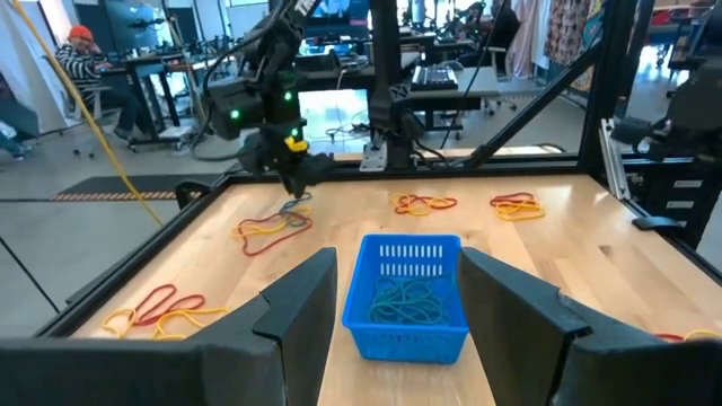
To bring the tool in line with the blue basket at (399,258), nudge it right.
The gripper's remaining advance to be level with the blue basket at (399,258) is 30 cm.
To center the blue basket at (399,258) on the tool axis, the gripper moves 3 cm to the right and 15 cm down.
